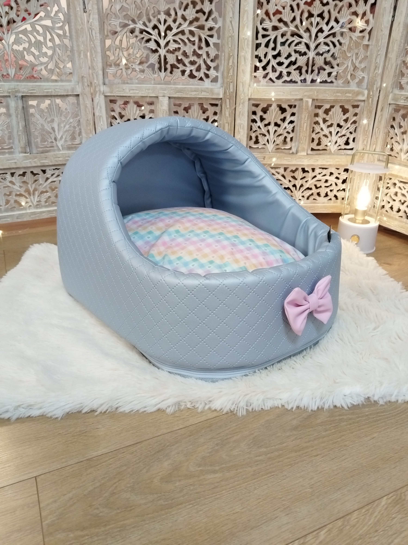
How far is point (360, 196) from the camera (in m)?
1.187
